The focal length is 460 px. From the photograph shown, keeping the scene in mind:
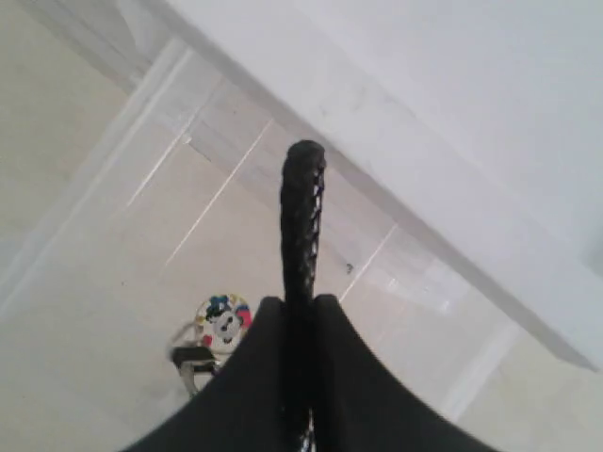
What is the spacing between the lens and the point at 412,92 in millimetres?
117

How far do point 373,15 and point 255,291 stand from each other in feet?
0.866

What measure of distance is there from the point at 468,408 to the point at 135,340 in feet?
0.863

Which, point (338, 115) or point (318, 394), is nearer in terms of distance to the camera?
point (318, 394)

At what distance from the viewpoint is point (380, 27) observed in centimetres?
11.5

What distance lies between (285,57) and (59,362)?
306 millimetres

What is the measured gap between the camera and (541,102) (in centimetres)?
12.2

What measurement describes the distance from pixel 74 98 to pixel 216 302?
0.582ft

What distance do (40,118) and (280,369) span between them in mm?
316

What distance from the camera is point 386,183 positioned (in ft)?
0.378

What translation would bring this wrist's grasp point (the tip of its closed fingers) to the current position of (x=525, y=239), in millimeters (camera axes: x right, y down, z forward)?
(59, -24, 2)

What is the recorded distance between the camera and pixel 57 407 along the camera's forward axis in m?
0.324

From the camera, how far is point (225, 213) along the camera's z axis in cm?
34.7

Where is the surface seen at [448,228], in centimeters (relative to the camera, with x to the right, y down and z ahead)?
(3.8, 0.5, 11.8)

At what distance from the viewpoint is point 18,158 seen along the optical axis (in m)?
0.325

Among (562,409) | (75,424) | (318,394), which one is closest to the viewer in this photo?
(318,394)

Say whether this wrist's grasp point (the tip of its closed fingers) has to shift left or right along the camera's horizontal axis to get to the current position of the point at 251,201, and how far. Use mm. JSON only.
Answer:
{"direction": "left", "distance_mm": 36}

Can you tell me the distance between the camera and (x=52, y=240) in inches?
12.89

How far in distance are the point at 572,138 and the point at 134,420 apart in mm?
328

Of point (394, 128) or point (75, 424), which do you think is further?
point (75, 424)

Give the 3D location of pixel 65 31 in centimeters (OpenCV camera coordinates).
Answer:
(-16.5, -12.4, 32.9)

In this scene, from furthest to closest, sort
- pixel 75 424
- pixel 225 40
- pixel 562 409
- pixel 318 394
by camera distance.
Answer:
pixel 562 409
pixel 75 424
pixel 225 40
pixel 318 394

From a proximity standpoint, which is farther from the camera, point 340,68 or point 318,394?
point 340,68

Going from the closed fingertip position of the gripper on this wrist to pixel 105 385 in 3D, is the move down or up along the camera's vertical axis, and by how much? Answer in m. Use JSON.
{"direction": "down", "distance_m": 0.094}

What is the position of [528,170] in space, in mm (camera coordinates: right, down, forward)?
(59, -10, 122)

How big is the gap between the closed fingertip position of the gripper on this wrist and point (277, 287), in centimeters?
23.4

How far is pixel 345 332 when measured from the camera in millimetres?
96
